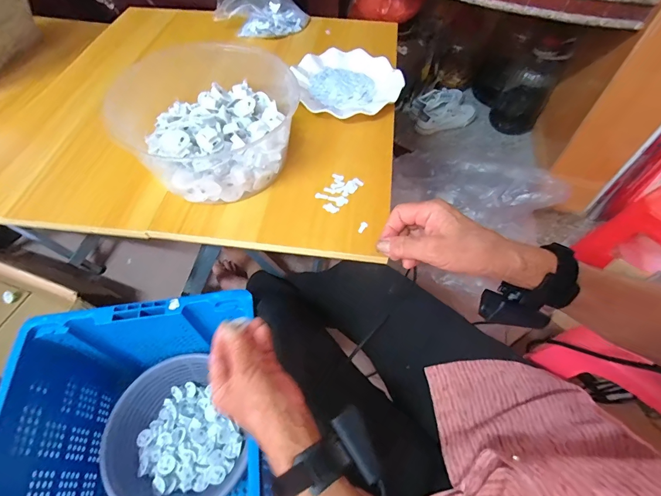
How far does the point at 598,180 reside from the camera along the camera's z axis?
131.2cm

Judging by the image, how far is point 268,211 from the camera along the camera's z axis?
447mm

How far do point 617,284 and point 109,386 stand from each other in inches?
37.26

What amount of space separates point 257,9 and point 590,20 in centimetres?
72.4

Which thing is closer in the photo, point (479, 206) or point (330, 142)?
point (330, 142)

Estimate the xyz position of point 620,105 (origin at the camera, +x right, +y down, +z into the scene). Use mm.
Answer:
(878, -430, 1063)

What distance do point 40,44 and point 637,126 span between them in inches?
65.28

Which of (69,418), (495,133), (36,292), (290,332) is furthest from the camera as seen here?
(495,133)

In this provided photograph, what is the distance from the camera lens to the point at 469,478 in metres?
0.345

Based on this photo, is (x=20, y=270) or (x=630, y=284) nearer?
(x=630, y=284)

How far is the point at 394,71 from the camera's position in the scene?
1.986ft

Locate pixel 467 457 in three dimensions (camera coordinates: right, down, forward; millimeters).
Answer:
(145, 220, 370)

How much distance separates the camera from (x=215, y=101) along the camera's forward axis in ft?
1.638

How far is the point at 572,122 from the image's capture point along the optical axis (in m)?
1.278

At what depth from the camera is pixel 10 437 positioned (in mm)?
543

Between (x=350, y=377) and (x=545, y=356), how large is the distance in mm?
272

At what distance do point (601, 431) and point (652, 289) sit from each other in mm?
156

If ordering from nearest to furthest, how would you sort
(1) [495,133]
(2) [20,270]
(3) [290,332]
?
1. (3) [290,332]
2. (2) [20,270]
3. (1) [495,133]

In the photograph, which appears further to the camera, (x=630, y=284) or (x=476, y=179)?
(x=476, y=179)

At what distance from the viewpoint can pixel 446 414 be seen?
437 millimetres

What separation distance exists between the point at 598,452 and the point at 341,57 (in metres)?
0.666

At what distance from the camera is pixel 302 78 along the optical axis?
23.71 inches

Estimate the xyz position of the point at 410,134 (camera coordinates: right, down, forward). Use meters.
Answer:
(0.288, -0.408, 1.266)
